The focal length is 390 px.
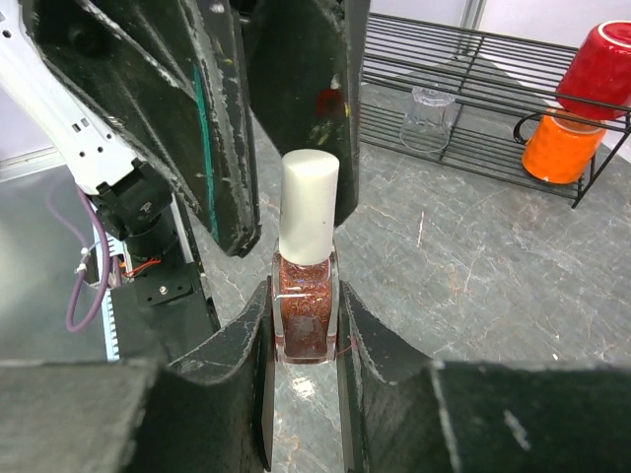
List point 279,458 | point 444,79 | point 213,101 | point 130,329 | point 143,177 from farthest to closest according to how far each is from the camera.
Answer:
point 444,79 → point 130,329 → point 143,177 → point 279,458 → point 213,101

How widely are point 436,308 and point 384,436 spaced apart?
44.7cm

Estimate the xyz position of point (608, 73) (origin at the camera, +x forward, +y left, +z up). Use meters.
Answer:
(0.444, -0.343, 0.191)

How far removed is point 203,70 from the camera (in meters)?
0.078

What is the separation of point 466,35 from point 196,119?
966mm

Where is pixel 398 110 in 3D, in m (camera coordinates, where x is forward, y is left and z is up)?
(0.731, -0.162, 0.241)

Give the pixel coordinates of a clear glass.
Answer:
(431, 118)

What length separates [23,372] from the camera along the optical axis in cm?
3.4

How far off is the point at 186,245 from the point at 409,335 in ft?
1.083

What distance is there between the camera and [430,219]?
57.2 centimetres

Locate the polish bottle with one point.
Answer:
(307,319)

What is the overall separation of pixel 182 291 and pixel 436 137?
0.462 meters

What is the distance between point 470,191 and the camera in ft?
1.980

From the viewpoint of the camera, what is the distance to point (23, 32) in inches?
13.61

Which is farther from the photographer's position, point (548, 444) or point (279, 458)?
point (279, 458)

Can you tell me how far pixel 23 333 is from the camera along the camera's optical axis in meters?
0.484

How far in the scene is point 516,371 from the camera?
3.5 cm

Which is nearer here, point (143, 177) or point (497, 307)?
point (143, 177)

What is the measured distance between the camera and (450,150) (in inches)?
25.92
